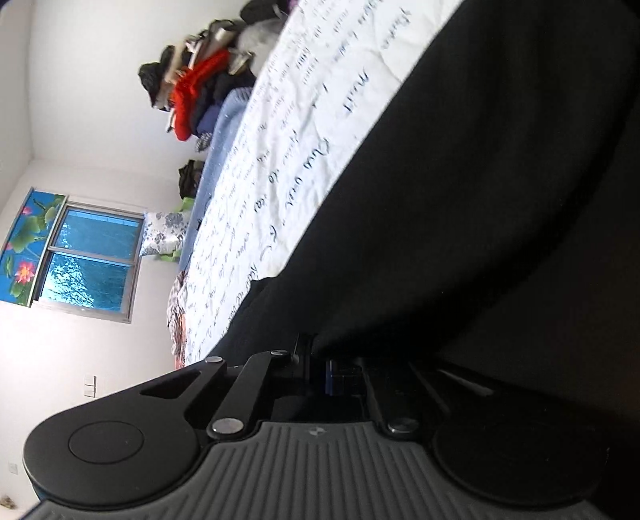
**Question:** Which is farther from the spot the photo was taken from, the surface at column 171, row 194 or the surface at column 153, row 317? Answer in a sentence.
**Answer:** Of the pair the surface at column 171, row 194 and the surface at column 153, row 317, the one farther out is the surface at column 171, row 194.

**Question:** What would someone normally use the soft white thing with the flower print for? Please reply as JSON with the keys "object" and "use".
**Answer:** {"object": "pillow", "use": "resting your head on"}

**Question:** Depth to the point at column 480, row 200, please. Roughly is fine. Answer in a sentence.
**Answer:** In this image, the depth of the point at column 480, row 200 is roughly 0.1 metres.

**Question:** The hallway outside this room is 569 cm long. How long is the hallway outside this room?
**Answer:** The hallway is 569 cm long.

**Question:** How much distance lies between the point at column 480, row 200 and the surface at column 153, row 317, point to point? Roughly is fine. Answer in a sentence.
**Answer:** The Euclidean distance from the point at column 480, row 200 to the surface at column 153, row 317 measures 2.7 metres.

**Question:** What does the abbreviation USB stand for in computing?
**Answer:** Universal Serial Bus

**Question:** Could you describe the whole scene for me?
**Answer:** This looks like a bedroom with white walls, seen sideways, with a bed covered in white fabric printed with dark handwriting. A heap of clothes or fabric sits at the far side, and a window shows blue light and tree branches outside. Black fabric and the dark gripper fill much of the foreground.

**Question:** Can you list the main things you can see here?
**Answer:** Bed, pillow, window, pile of fabric, black cloth, gripper

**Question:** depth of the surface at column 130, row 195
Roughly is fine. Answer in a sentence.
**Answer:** From the lens, the surface at column 130, row 195 is about 2.7 metres away.

